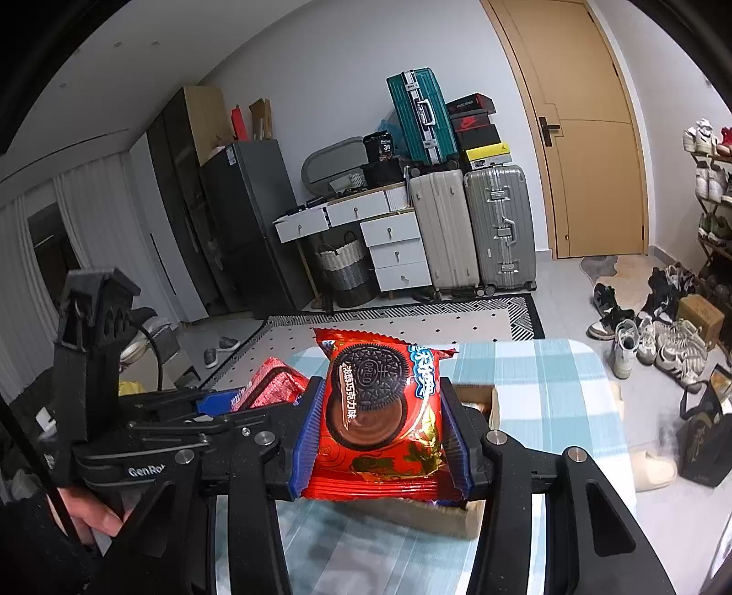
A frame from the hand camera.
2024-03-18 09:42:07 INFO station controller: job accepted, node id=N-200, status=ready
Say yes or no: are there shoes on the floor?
Yes, there are.
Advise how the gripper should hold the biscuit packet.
Squeeze it gently from both sides so the biscuits inside don't get crushed.
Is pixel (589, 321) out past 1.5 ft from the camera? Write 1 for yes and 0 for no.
1
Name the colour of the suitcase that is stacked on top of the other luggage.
The suitcase on top is teal green.
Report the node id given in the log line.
N-200
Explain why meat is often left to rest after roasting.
Resting helps the meat keep its juices when it is cut.
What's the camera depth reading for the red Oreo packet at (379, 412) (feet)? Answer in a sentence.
I'd say 0.3 ft.
